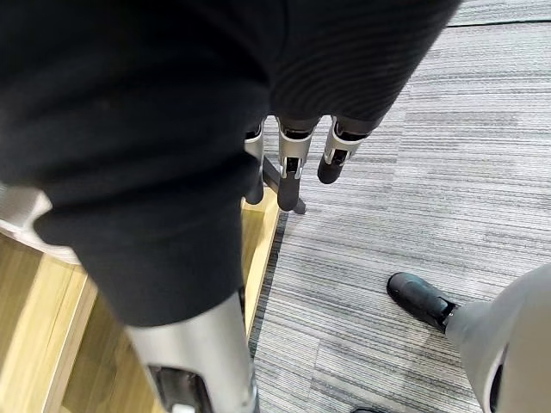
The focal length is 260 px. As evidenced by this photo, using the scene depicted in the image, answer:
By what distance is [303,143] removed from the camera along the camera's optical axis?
0.422ft

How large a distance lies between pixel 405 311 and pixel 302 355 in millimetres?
226

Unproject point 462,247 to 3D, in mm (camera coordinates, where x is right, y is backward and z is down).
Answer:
(361, -483, 56)

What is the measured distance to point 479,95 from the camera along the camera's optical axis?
531 mm

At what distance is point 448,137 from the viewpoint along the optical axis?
0.535 m

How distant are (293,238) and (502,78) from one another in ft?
1.786

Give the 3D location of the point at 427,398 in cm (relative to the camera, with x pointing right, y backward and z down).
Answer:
(27.8, -45.2, 31.8)

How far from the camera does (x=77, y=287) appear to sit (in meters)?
0.220

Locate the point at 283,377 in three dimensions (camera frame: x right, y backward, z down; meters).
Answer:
(0.032, -0.549, 0.337)

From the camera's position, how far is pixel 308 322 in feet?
1.822

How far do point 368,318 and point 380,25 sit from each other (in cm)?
55.2

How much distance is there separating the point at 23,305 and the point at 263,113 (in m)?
0.318

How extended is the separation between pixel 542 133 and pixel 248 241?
1.954 feet

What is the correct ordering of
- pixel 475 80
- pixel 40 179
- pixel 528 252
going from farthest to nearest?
pixel 475 80 → pixel 528 252 → pixel 40 179

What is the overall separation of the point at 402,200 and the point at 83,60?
1.937ft

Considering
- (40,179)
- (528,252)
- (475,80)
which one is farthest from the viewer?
(475,80)

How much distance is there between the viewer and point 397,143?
0.570m

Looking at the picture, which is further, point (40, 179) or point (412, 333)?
point (412, 333)

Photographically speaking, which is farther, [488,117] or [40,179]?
[488,117]

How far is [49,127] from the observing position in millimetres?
37

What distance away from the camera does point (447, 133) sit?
1.766 ft

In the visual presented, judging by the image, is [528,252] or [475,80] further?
[475,80]

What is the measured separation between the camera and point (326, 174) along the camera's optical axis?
168 millimetres
